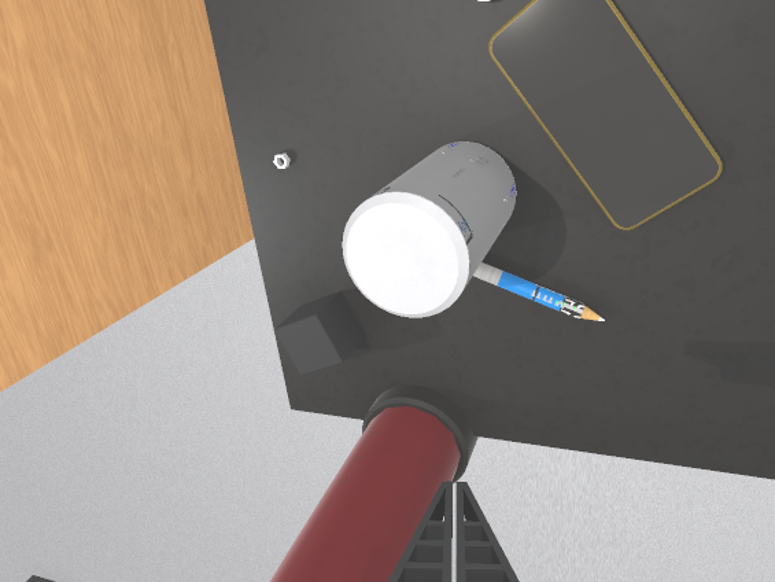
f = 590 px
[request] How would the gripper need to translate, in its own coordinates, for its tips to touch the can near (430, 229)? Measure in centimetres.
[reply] left by 1.2, up by 7.0, forward by 10.6
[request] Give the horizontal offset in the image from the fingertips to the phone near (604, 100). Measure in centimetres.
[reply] right by 8.4
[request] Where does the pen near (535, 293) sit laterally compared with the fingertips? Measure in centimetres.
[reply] right by 5.3
